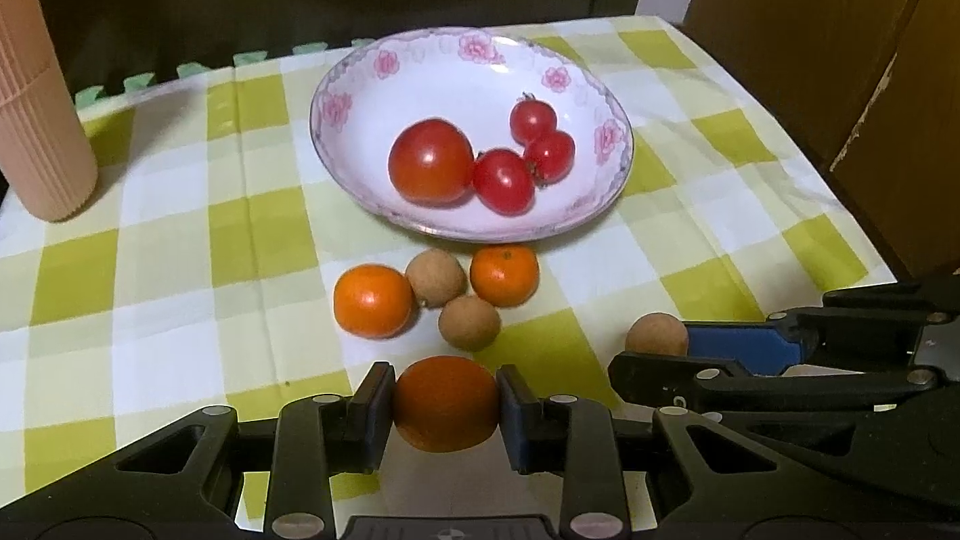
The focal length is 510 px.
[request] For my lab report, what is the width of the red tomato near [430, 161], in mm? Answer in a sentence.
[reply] To grasp the red tomato near [430, 161], the gripper must open about 40 mm.
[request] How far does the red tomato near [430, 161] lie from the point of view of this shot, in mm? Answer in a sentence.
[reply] From the lens, the red tomato near [430, 161] is about 230 mm away.
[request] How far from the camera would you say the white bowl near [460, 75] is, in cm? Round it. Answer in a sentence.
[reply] The estimated depth of the white bowl near [460, 75] from the camera is 32 cm.
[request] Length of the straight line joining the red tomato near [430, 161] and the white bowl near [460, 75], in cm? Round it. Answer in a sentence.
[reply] The segment joining the red tomato near [430, 161] and the white bowl near [460, 75] has a length of 12 cm.
